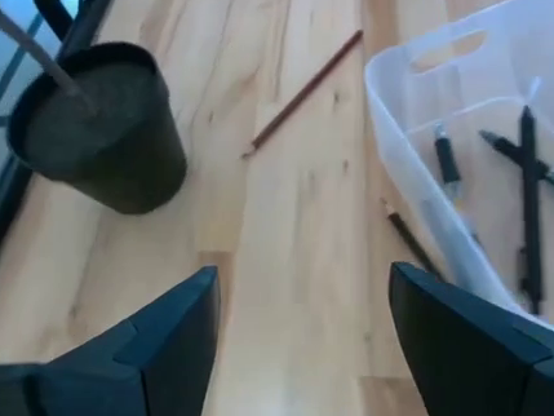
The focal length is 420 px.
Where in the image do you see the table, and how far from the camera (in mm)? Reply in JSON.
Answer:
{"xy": [286, 270], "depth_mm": 307}

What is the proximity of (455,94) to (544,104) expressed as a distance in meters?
0.066

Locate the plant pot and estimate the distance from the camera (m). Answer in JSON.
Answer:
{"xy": [102, 128], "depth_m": 0.297}

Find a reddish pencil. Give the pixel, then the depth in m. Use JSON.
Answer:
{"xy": [301, 92], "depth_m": 0.392}

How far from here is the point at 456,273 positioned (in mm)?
277

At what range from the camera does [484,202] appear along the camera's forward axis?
303 millimetres

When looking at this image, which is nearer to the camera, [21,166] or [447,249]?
[447,249]

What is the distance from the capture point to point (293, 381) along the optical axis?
267 millimetres

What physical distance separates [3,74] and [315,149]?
2.270 meters

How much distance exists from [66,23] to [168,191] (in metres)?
0.359

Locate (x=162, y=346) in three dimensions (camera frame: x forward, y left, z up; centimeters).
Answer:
(6.5, 1.8, -2.2)

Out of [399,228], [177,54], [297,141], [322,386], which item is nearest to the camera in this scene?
[322,386]

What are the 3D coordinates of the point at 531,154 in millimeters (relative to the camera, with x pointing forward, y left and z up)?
(300, -180, 38)

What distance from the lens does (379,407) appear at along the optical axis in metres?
0.250

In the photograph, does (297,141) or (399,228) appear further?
(297,141)

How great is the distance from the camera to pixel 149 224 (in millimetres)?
353

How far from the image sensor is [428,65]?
38.2 cm

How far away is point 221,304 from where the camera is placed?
30.3 cm

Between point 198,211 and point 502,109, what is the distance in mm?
262

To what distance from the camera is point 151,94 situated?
0.301 metres
